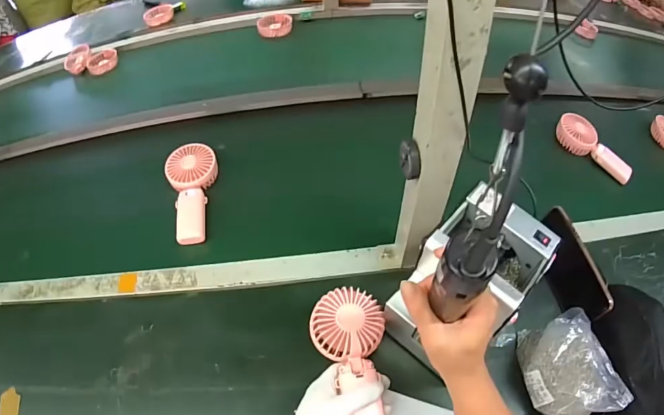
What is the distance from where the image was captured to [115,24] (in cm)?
110.6

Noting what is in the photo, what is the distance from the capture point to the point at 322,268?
57.5 centimetres

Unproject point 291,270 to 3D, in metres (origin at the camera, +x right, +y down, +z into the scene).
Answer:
(-0.055, 0.086, 0.573)

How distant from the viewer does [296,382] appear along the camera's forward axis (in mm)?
491

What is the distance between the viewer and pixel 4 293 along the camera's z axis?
535 mm

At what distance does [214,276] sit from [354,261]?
0.199 metres

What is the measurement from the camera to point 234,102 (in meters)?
0.806

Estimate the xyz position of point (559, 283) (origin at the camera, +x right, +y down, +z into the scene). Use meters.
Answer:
(0.337, 0.105, 0.544)

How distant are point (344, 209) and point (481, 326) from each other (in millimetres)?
399

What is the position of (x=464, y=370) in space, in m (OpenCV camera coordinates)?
(0.121, 0.142, 0.342)

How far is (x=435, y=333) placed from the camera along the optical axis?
1.095 feet

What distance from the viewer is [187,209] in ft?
2.060

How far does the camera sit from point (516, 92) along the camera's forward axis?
0.566 feet

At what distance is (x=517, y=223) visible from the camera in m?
0.449
